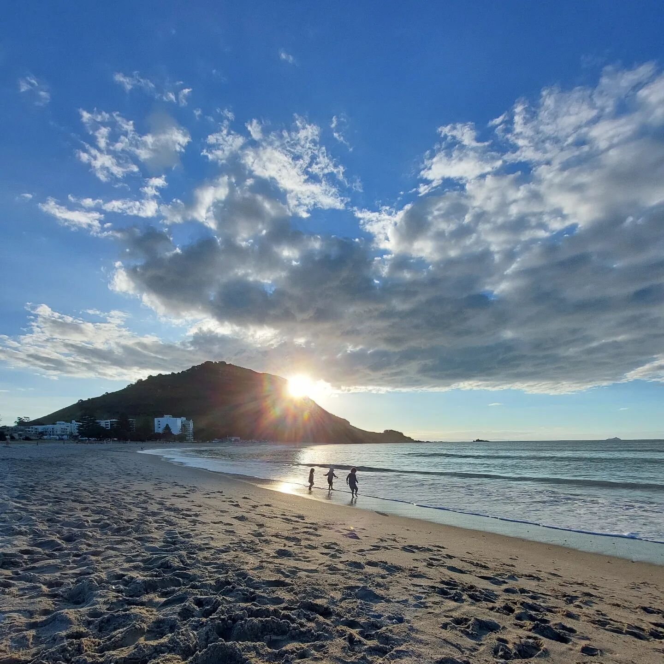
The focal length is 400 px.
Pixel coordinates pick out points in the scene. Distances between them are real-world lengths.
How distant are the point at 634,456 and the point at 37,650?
274ft

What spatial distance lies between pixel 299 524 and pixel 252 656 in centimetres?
768

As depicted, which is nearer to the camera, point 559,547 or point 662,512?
point 559,547

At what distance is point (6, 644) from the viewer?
12.3 feet

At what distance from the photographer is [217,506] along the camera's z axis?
13.2m

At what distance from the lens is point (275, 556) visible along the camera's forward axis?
7336 millimetres

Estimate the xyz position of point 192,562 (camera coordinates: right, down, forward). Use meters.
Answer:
(-2.23, 3.68, 6.45)

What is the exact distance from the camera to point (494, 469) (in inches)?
1774

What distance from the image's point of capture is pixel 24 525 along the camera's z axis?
8.16 metres

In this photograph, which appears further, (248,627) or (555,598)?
(555,598)

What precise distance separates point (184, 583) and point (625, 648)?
5.62 meters

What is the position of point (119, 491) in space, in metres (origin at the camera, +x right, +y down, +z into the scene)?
(-7.80, 5.87, 14.83)

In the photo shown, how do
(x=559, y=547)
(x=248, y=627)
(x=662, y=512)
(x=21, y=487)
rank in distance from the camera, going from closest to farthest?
1. (x=248, y=627)
2. (x=559, y=547)
3. (x=21, y=487)
4. (x=662, y=512)

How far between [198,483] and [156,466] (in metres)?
13.5

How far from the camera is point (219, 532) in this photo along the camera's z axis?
29.6ft

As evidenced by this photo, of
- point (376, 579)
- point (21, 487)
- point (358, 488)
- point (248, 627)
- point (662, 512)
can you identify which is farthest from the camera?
point (358, 488)

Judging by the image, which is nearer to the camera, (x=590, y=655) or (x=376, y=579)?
(x=590, y=655)

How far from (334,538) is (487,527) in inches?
268

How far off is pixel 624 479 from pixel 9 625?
1593 inches

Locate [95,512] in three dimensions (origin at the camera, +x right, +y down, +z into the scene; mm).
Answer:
(-5995, 4570, 10219)

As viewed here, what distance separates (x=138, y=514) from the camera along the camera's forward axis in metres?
10.3

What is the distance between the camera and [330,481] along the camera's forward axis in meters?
22.7

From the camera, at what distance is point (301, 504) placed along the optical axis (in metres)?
16.5
